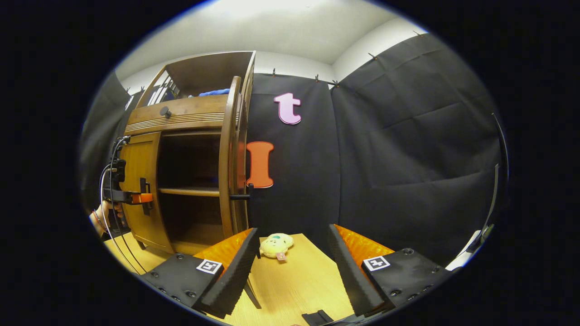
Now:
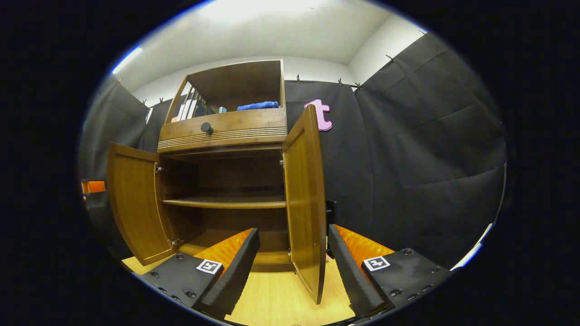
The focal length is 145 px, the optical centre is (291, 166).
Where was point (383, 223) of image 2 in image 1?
[350, 225]
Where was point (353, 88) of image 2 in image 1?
[330, 85]
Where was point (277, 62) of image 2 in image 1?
[249, 53]
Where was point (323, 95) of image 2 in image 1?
[296, 90]
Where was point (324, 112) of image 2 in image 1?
[294, 106]
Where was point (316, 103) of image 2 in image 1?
[287, 96]
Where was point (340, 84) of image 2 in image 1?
[317, 80]
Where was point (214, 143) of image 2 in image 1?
[170, 127]
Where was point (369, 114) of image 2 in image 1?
[341, 111]
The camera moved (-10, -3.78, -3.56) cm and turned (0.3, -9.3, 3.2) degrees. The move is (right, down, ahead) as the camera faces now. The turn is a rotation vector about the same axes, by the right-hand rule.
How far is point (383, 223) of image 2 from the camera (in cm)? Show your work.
Same point in image 1: (350, 225)
Lens distortion: too large to triangulate
Depth ≈ 84.3 cm
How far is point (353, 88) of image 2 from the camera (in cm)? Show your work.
Same point in image 1: (330, 85)
Lens distortion: too large to triangulate
Depth ≈ 119.5 cm
